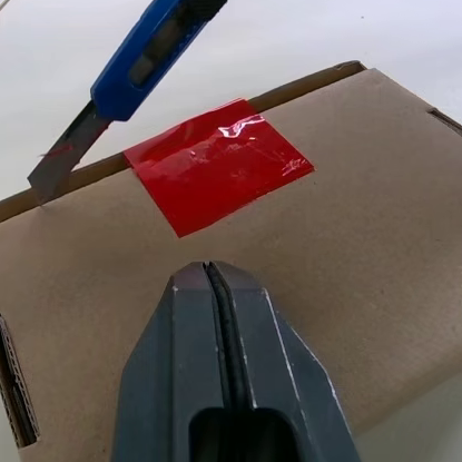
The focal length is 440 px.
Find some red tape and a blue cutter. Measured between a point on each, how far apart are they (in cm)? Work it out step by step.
Red tape: pixel (217, 164), depth ≈ 12.7 cm
Blue cutter: pixel (155, 42), depth ≈ 10.5 cm
Offset across the image ≈ 3.1 cm
Depth offset = 12.7 - 10.5 = 2.2 cm
Straight-line distance = sqrt(offset across the image^2 + depth offset^2) = sqrt(3.1^2 + 2.2^2) = 3.8 cm
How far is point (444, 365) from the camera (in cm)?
9.1
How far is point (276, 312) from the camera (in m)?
0.071
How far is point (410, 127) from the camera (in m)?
0.133
